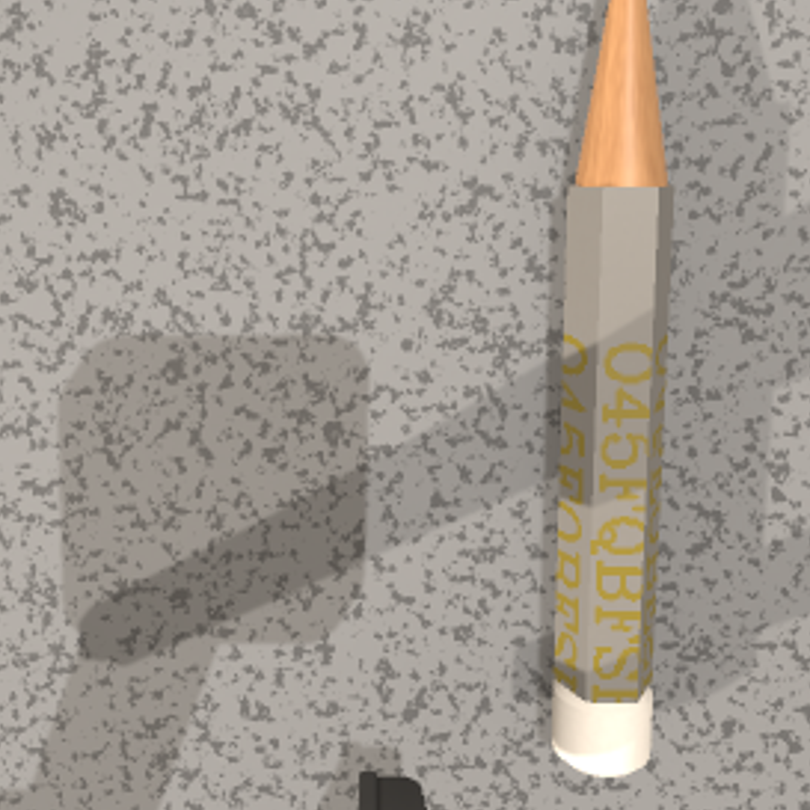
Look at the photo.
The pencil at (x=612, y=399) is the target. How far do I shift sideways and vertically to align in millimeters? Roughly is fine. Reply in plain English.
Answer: I'd say 47 millimetres to the right and 42 millimetres up.
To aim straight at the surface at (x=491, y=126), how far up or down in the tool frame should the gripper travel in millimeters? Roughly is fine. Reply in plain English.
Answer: Just 68 millimetres up.
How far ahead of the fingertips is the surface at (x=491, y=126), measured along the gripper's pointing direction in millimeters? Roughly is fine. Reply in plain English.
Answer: Roughly 11 millimetres.
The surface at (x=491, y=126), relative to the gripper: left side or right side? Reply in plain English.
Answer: The surface at (x=491, y=126)? right.
